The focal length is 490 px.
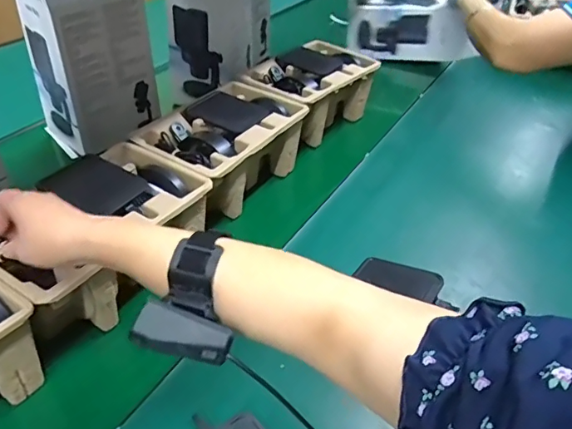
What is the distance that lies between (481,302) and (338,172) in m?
0.645

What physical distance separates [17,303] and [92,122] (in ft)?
1.290

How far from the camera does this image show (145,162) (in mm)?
591

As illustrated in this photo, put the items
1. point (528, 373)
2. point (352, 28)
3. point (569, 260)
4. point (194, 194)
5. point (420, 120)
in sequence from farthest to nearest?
1. point (352, 28)
2. point (420, 120)
3. point (569, 260)
4. point (194, 194)
5. point (528, 373)

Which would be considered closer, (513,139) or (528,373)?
(528,373)

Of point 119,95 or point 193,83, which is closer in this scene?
point 119,95

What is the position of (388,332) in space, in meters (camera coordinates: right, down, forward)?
(0.067, 0.077, 0.318)

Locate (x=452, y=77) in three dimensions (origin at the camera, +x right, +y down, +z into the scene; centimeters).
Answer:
(36.5, -29.9, 107.3)

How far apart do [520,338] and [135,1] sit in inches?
27.23

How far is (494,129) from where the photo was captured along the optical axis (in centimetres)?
90.4

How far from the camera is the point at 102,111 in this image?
0.742 metres

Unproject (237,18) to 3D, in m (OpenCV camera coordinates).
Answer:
(-0.087, -0.349, 0.874)

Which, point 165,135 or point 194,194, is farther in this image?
point 165,135

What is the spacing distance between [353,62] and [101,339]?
0.627 meters

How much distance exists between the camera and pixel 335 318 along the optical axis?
0.335 meters

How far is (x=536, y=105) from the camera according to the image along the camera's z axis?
0.929 m

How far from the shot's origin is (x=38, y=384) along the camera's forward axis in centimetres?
46.0

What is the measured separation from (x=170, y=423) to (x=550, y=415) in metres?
0.340

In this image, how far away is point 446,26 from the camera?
1.112m

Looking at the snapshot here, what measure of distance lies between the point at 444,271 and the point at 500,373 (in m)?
0.392

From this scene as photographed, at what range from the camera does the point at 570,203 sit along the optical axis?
0.820m

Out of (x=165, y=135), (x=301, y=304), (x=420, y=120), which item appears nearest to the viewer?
(x=301, y=304)

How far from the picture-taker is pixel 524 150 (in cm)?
88.6
